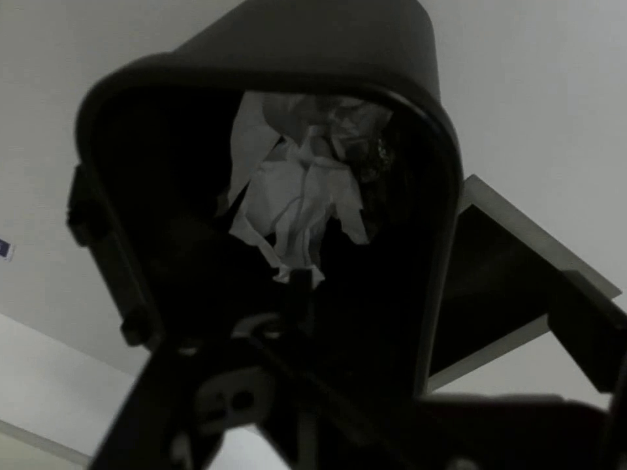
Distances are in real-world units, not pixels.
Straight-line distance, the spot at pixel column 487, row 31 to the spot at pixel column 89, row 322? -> 0.494 metres
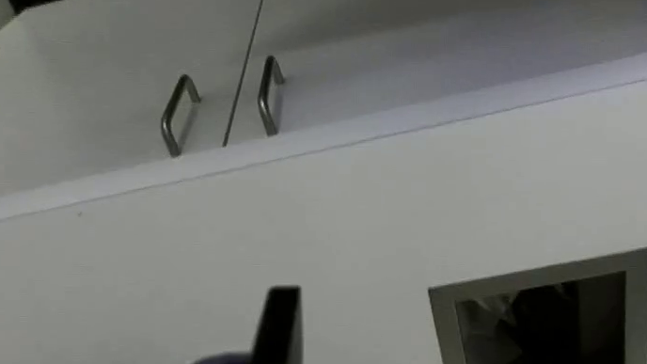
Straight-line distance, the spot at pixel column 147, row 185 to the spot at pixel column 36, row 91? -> 0.388 metres
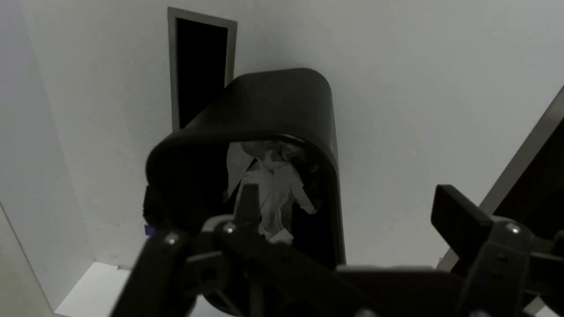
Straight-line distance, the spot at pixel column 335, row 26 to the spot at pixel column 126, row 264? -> 0.535 metres
